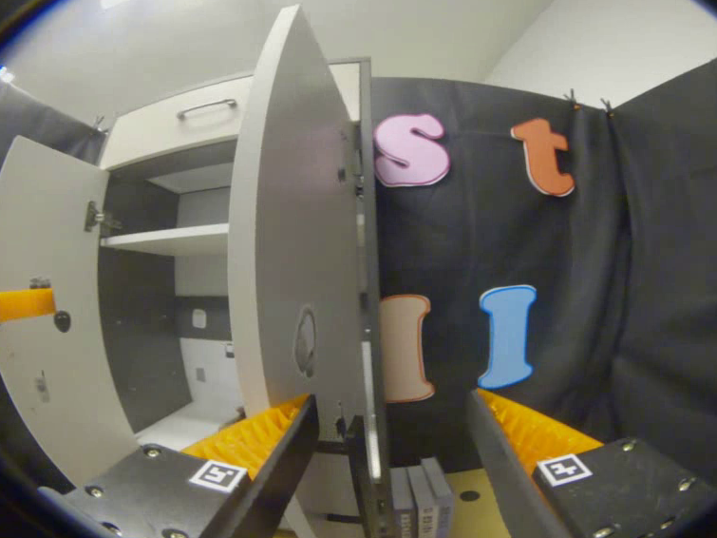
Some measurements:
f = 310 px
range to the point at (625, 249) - 64.5 cm
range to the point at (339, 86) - 39.7 cm
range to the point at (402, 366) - 70.4 cm
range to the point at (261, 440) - 9.8 cm
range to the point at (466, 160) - 68.9 cm
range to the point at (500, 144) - 68.6 cm
